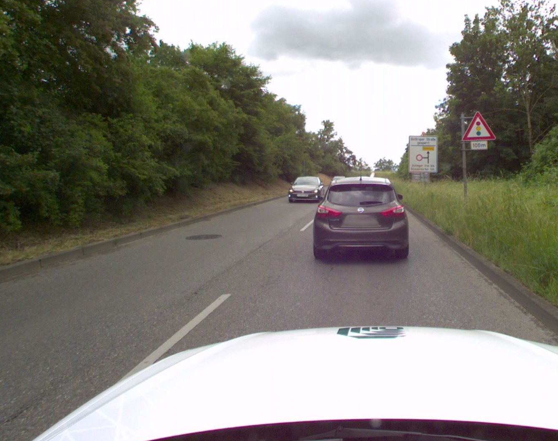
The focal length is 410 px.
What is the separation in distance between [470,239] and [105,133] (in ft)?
33.5

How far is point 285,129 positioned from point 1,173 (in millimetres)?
29779

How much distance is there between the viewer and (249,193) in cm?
2639

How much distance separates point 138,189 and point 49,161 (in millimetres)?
2787

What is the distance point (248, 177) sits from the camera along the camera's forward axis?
29118mm

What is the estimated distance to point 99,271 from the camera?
7.42 m

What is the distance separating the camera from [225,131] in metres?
17.6

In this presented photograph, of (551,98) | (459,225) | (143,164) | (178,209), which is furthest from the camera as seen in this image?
(551,98)

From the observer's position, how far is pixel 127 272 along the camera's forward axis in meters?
7.31

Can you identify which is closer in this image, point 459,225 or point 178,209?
point 459,225

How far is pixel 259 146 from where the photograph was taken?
27589 millimetres

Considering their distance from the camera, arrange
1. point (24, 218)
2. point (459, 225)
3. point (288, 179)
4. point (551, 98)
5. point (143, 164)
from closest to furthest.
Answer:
point (459, 225), point (24, 218), point (143, 164), point (551, 98), point (288, 179)

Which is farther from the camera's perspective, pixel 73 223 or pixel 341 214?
pixel 73 223

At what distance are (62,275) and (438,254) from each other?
6300 millimetres

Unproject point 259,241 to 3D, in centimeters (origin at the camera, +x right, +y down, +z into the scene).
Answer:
(-34, 46, 999)

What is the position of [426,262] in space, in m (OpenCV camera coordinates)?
(2.62, 0.75, 6.89)

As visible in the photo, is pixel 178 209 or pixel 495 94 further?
pixel 495 94

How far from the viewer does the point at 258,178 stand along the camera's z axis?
33.9 m

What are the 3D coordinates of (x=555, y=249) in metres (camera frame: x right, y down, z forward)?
(3.29, 0.37, 4.33)

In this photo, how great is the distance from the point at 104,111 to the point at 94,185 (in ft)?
9.97

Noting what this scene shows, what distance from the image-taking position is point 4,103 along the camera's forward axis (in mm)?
10064

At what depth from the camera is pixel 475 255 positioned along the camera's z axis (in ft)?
21.3

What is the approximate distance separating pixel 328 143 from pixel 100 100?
219ft
